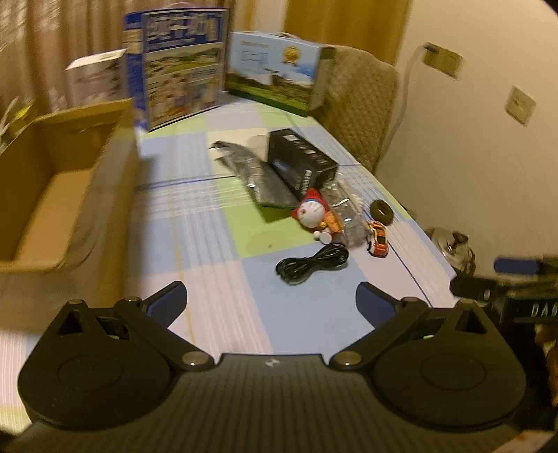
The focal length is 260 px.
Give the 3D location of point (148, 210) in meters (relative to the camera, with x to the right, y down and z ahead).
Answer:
(-0.186, -0.014, 0.359)

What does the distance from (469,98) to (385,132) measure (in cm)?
43.0

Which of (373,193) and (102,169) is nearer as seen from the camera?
(102,169)

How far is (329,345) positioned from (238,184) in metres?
0.29

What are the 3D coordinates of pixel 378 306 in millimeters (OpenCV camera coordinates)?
(47, 38, 105)

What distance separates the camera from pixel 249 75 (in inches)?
26.07

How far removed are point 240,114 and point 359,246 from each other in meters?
0.46

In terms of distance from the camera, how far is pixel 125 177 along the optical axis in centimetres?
31.9

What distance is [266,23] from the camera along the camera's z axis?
0.76 m

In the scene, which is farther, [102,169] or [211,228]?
[211,228]

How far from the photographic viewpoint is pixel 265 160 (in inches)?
19.01

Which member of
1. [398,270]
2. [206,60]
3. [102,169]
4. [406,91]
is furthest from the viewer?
[406,91]

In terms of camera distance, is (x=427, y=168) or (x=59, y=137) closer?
(x=59, y=137)

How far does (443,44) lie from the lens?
608mm

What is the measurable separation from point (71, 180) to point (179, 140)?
0.793 ft

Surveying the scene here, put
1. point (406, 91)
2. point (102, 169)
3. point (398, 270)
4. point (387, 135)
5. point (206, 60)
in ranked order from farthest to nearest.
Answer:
point (387, 135)
point (406, 91)
point (206, 60)
point (398, 270)
point (102, 169)

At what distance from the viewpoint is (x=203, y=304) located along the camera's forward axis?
0.27m

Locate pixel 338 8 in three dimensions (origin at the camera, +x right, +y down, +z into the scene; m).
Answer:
(0.220, -0.710, 0.635)

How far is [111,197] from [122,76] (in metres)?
0.38

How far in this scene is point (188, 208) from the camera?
14.67 inches

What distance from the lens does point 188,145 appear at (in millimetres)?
499

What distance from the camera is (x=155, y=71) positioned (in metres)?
0.44

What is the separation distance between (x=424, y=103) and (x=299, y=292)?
890 millimetres
